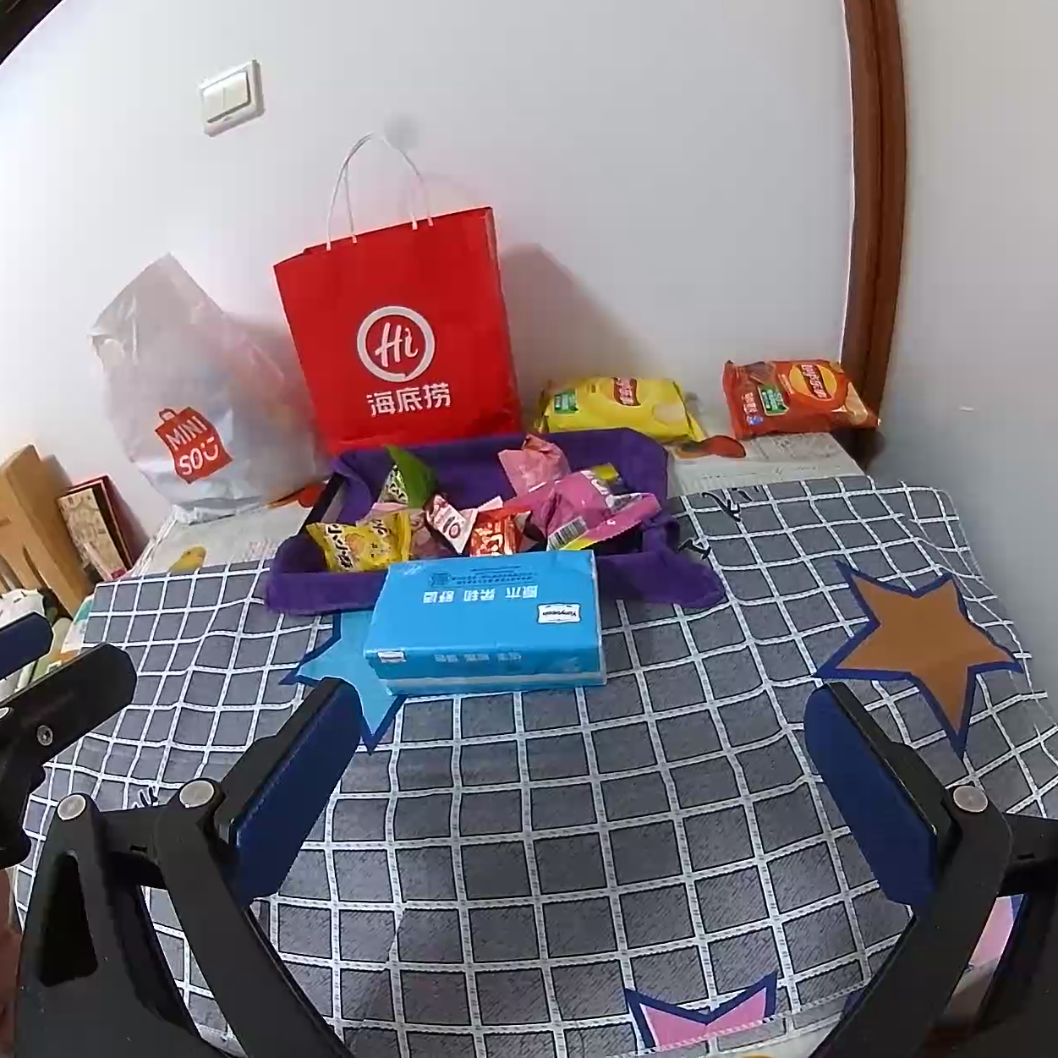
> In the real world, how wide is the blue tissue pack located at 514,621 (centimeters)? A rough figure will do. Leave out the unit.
9
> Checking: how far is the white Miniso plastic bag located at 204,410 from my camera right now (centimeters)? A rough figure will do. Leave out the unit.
44
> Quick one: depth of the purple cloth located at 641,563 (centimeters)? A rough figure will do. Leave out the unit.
39
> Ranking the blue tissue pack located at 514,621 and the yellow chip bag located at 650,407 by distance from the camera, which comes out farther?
yellow chip bag
